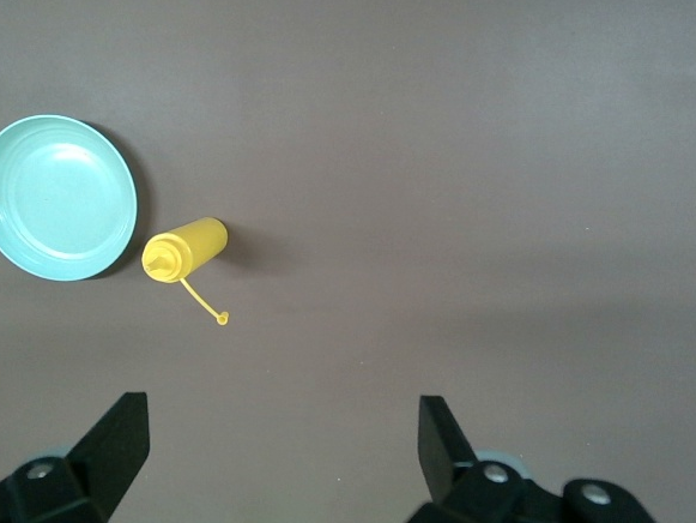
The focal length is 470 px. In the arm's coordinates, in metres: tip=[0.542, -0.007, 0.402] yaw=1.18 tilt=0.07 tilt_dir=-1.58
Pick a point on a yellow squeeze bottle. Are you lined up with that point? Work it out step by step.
Yellow squeeze bottle: at (180, 250)
Where the gripper would land: (329, 238)
Error right in the picture ≈ -0.132 m
Error up in the picture ≈ 0.011 m, after correcting for the viewing angle (in raw pixels, the point is below the landing spot)
Picture right, in the arm's axes = (cos(yaw), sin(yaw)) = (cos(1.18), sin(1.18)) = (0.381, 0.925)
Picture up, in the arm's axes = (-sin(yaw), cos(yaw)) = (-0.925, 0.381)
Move = error right × picture right + error up × picture up = -0.132 × (0.381, 0.925) + 0.011 × (-0.925, 0.381) = (-0.060, -0.118) m
Target = tip + move = (0.542, -0.007) + (-0.060, -0.118) = (0.482, -0.125) m
Length of the move = √((-0.060)² + (-0.118)²) = 0.132 m
Lined up (within 0.02 m)? 0.132 ≥ 0.02, so no
